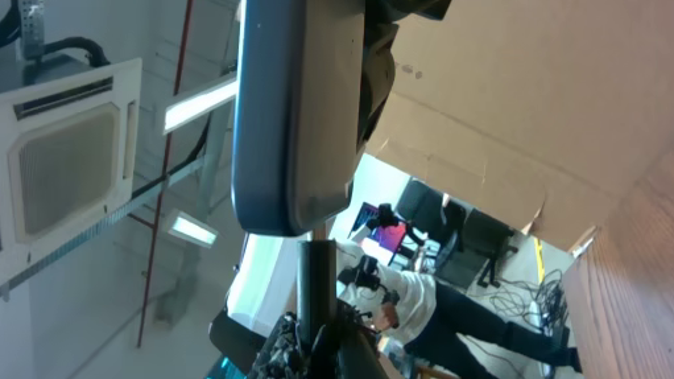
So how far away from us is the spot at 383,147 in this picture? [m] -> Approx. 0.871 m
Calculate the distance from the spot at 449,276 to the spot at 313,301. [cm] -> Approx. 366.1 cm
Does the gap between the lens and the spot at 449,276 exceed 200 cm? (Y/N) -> Y
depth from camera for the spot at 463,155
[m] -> Approx. 0.833 m
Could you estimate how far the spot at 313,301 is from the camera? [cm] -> Approx. 8.2 cm
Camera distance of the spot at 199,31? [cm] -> Approx. 293.0 cm
